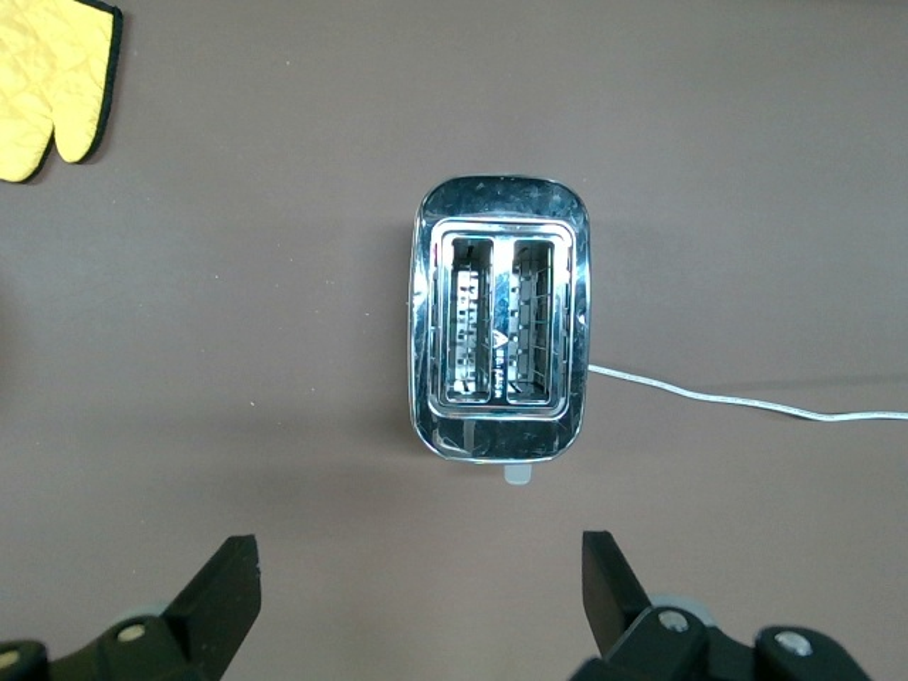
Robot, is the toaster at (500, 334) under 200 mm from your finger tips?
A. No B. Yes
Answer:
A. No
